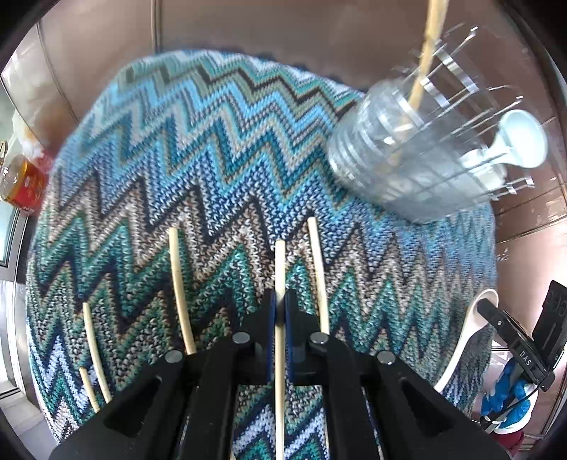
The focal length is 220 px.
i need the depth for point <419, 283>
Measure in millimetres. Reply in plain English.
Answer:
The camera is 179 mm from point <419, 283>.
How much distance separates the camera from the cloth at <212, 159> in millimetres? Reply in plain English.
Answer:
Roughly 150 mm from the viewpoint.
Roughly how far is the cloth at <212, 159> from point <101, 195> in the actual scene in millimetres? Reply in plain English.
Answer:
Around 91 mm, point to point.
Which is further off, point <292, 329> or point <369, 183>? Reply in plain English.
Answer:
Point <369, 183>.
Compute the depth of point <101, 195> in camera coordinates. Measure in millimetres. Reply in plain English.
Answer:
Point <101, 195> sits about 118 mm away.
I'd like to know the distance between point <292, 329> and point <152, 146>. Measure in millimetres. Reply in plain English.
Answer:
Best guess: 162 mm.
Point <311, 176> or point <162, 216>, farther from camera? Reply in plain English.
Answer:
Point <311, 176> sits farther back.
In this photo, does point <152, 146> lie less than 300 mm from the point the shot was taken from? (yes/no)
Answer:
yes
